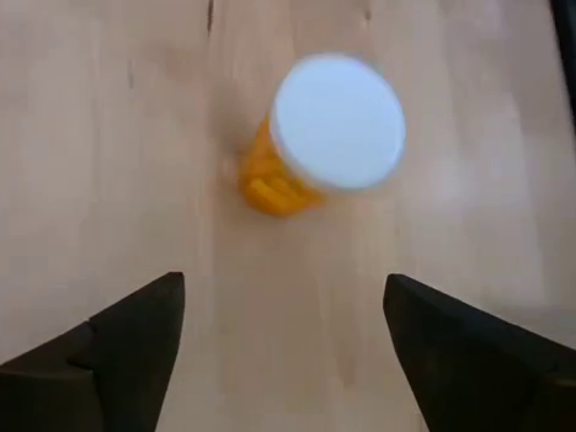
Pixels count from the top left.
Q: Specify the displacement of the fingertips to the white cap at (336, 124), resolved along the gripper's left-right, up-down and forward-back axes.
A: To bring the fingertips to the white cap at (336, 124), the gripper must move 20 mm to the right, 41 mm up and 43 mm forward.
